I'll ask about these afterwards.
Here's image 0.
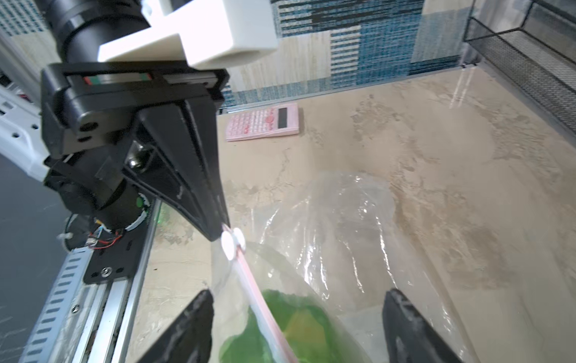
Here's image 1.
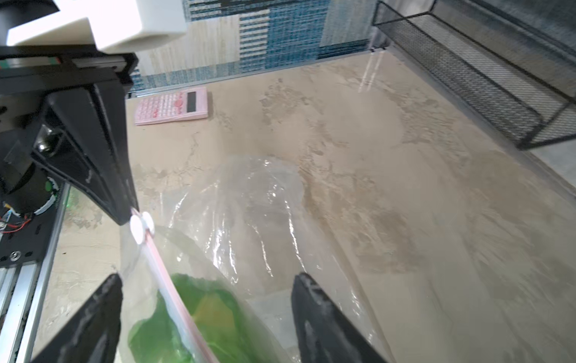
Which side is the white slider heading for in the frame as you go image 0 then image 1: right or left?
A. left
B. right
A
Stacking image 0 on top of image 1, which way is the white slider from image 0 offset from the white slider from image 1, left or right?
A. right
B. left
A
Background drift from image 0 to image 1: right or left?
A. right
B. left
B
